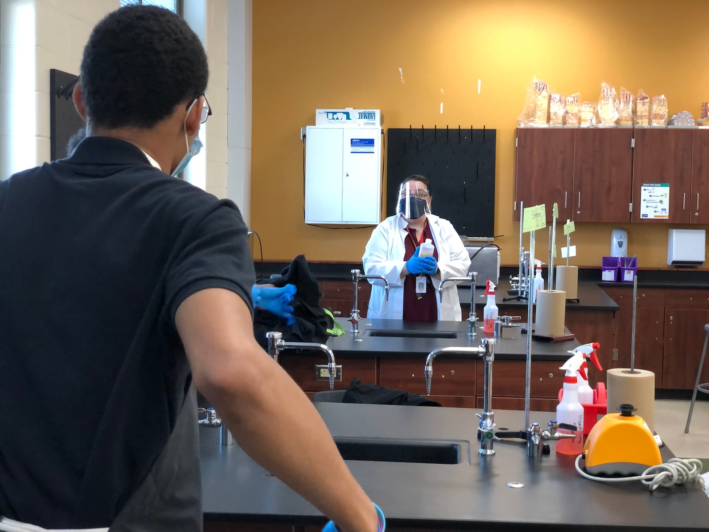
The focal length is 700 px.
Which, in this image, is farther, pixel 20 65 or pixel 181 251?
pixel 20 65

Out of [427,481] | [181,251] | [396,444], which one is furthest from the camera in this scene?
[396,444]

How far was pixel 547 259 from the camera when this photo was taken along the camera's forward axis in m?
6.11

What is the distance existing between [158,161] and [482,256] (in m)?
4.40

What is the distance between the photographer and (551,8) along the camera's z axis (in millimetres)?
6000

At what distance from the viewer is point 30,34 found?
303 centimetres

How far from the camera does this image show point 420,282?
3904mm

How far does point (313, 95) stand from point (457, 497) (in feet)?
16.9

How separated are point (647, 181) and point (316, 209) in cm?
269

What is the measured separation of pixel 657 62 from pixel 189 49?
5954 millimetres

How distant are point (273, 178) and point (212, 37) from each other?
55.1 inches

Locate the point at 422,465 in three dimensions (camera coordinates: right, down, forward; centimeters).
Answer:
(16, 47, 166)

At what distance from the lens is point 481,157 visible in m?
6.01

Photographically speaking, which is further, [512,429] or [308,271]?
[308,271]

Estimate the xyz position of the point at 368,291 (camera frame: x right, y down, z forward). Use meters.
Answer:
(0.11, 0.20, 5.50)

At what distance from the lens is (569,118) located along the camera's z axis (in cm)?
569

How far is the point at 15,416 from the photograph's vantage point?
31.1 inches

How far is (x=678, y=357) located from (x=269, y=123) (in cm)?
389

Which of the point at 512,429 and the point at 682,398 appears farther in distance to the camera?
the point at 682,398

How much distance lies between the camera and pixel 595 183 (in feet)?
18.6

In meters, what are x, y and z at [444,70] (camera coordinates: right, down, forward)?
(0.78, -1.69, 6.09)

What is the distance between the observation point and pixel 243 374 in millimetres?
655

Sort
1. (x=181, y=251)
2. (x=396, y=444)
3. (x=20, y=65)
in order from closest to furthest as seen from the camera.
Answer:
(x=181, y=251), (x=396, y=444), (x=20, y=65)
